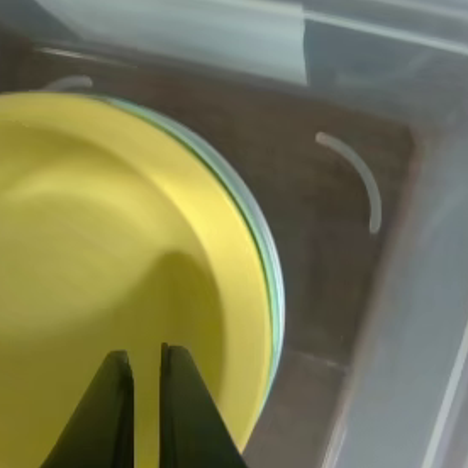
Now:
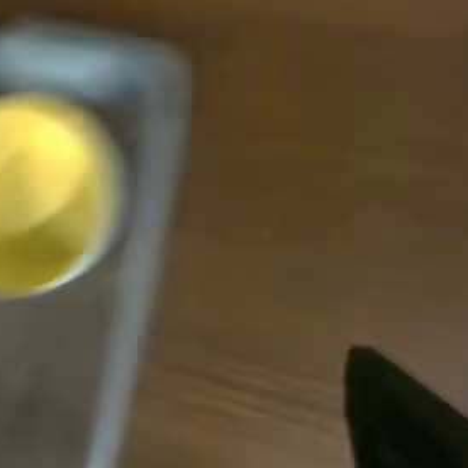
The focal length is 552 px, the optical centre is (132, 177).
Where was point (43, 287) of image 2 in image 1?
out of view
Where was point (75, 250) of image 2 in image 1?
hidden
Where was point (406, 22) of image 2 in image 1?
out of view
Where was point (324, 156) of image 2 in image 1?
out of view
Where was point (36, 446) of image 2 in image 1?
out of view
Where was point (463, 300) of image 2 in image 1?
out of view
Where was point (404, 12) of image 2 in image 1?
out of view
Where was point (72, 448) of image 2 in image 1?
out of view
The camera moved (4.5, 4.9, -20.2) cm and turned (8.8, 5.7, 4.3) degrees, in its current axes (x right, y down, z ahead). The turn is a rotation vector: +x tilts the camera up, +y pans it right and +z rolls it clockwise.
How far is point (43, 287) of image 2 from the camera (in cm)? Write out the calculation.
Same point in image 1: out of view, so can't triangulate
Estimated depth ≈ 33.8 cm
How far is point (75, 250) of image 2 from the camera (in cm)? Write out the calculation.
Same point in image 1: hidden, so can't triangulate
Estimated depth ≈ 36.0 cm
